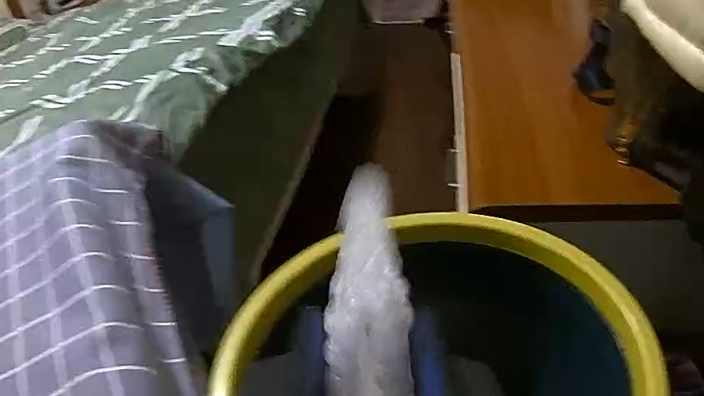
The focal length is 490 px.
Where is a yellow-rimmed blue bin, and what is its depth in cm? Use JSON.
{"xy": [566, 341], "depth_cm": 28.8}
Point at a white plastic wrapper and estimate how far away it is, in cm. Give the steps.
Pixel: (372, 379)
Edge pixels: (326, 336), (408, 336)
Size in the image = 408 - 326 = 82 px
Physical size: about 1.8 cm
Distance = focal length * physical size / size in the image = 490 * 1.8 / 82 = 10.8 cm
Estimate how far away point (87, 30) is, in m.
1.566
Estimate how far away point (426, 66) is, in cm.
230.0
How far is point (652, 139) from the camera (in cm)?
49.4
